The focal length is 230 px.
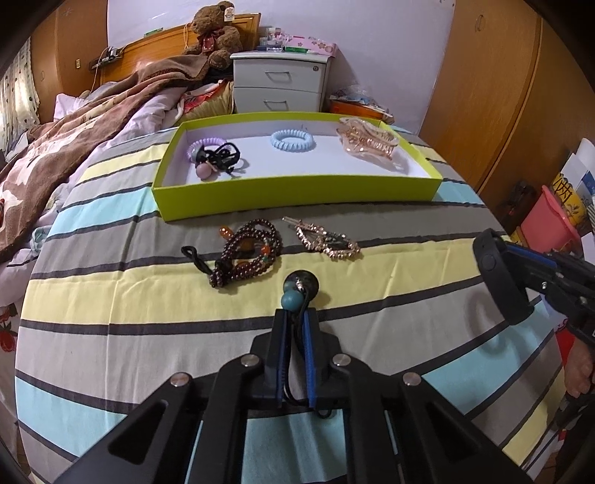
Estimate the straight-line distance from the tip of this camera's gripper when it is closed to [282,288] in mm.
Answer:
22

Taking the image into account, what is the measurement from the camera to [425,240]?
0.612 feet

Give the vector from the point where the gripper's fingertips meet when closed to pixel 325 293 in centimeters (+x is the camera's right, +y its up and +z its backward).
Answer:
(2.0, 1.0, -1.7)

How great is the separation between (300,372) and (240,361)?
0.050 m

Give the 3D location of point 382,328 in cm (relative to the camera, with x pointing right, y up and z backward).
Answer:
(5.7, -4.7, -13.5)

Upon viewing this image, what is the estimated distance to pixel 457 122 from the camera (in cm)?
67.2

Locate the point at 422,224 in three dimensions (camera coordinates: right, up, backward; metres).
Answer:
(0.126, 0.031, -0.199)

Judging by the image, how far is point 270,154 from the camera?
0.237 meters

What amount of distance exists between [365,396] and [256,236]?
12.9 cm

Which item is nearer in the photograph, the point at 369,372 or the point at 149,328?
the point at 369,372

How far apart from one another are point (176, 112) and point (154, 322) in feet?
2.644

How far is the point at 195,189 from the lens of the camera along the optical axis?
151 mm

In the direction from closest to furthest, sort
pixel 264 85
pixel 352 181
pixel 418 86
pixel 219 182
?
pixel 219 182, pixel 352 181, pixel 264 85, pixel 418 86

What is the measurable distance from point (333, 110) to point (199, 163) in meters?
1.124

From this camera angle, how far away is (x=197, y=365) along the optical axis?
4.37 inches

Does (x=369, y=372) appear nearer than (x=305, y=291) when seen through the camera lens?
Yes

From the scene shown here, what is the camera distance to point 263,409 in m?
0.066

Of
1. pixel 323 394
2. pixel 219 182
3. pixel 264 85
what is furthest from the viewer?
pixel 264 85

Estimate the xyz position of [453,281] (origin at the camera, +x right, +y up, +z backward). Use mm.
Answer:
(137, -22, -162)

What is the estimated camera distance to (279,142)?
9.49 inches

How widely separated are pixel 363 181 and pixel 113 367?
0.234m

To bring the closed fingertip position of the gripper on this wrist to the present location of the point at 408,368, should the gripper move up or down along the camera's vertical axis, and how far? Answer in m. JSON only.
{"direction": "down", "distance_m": 0.036}

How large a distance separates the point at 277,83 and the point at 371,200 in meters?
0.874

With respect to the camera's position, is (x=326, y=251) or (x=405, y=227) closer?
(x=326, y=251)

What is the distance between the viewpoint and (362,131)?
23.5 cm

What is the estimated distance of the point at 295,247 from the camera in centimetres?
16.7

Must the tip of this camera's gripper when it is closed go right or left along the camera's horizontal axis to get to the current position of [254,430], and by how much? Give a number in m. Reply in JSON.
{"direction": "left", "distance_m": 0.021}
